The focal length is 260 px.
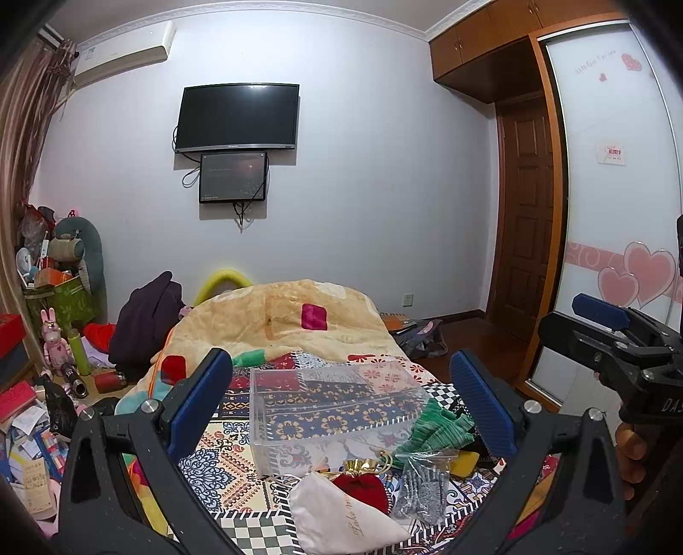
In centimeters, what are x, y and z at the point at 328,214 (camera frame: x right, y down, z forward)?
(-8.0, -38.1, 162.1)

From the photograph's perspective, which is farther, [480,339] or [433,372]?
[480,339]

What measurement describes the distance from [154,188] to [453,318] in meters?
2.507

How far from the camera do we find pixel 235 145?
126.8cm

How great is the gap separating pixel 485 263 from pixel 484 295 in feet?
0.986

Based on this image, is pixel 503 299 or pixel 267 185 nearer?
pixel 267 185

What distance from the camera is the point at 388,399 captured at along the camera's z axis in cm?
44.0

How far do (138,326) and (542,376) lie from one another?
6.024 feet

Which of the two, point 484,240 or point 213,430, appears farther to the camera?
point 484,240

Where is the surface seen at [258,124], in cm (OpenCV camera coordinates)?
(-47.8, -86.6, 127.6)

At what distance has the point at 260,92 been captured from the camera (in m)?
1.218

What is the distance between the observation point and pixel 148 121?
1.088 meters

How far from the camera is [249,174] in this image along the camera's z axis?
134.0cm

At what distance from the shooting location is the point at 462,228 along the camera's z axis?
1.987 m

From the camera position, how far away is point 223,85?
3.710ft

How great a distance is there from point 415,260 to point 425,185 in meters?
0.569

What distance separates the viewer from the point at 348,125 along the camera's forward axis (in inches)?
59.46

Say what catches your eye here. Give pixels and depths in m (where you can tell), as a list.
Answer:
- white drawstring pouch [342,517]
- yellow fleece blanket [290,316]: 0.799 m
- wardrobe [615,214]
- clear plastic box [333,410]
- red pouch [363,489]: 0.210 m
- clear bag [421,491]
